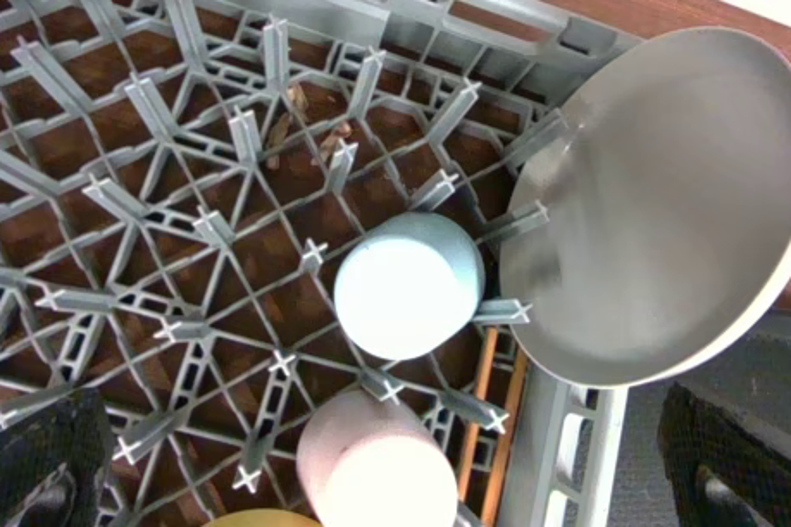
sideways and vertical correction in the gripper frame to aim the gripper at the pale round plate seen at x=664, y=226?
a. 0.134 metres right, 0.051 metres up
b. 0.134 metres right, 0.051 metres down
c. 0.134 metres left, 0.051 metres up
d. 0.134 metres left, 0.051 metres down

b

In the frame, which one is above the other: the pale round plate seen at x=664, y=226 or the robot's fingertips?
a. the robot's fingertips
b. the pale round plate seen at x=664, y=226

b

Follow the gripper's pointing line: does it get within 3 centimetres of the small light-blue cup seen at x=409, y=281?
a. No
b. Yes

a

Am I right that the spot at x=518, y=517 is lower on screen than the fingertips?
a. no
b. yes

b

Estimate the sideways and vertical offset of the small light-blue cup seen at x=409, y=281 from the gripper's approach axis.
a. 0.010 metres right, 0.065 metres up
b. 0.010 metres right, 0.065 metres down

b

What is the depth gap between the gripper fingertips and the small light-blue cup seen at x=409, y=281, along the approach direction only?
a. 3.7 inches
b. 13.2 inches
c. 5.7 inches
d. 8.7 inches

c

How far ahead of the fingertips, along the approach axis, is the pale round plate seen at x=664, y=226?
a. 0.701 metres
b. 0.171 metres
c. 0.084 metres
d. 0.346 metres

b

